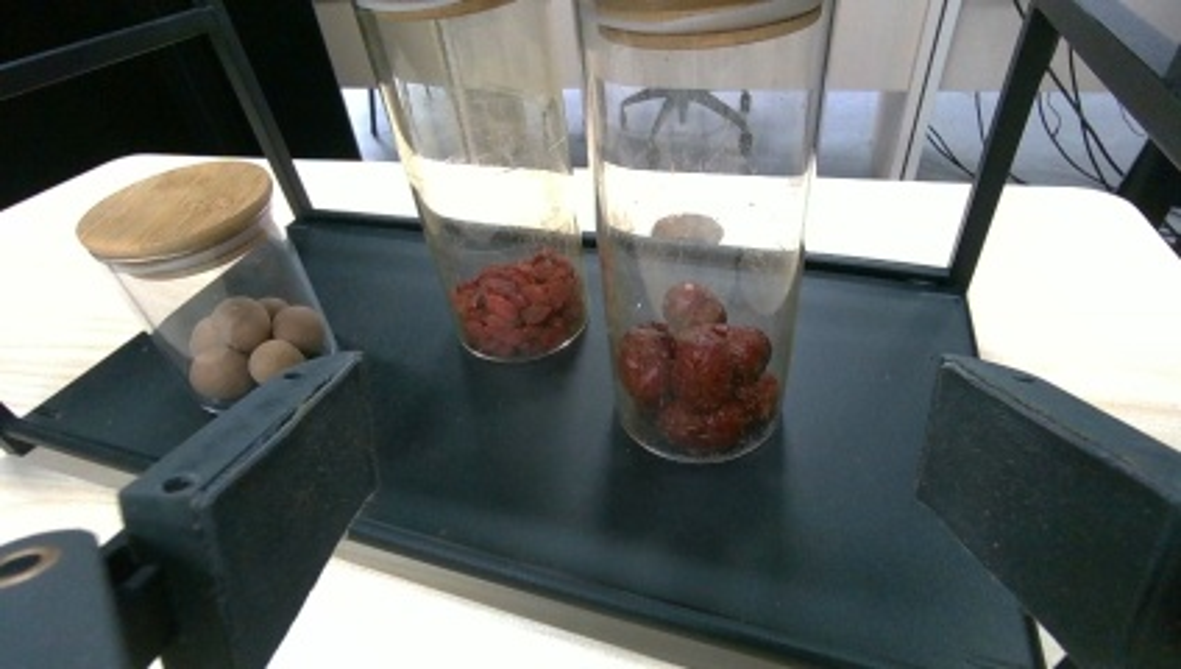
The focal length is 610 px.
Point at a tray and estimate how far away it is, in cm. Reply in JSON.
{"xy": [775, 553], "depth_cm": 19.1}
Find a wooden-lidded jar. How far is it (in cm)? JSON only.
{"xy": [182, 232], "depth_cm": 21.0}
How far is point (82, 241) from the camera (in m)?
0.213
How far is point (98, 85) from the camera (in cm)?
117.0
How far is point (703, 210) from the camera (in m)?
0.160
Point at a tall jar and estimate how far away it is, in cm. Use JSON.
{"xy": [703, 68], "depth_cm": 13.7}
